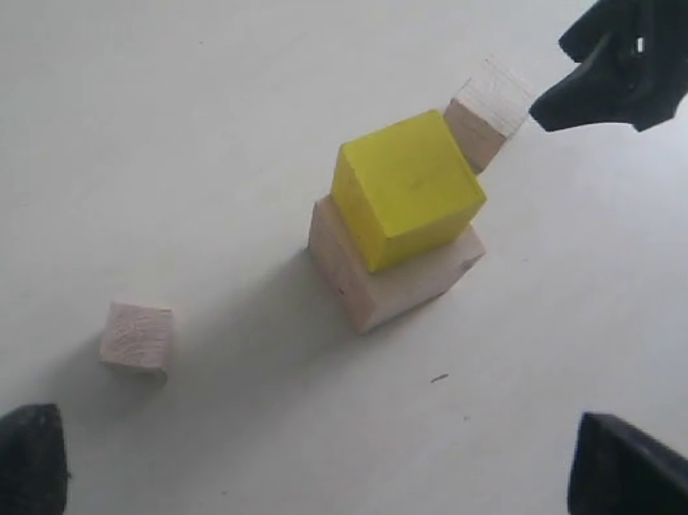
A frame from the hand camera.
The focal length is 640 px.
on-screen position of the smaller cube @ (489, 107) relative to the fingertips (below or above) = above
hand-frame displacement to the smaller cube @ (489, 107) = 5 inches right; 1 inch up; 15 inches forward
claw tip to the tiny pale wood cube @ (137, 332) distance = 12 inches
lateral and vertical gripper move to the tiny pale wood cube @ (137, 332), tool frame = 5 inches left, then 4 inches down
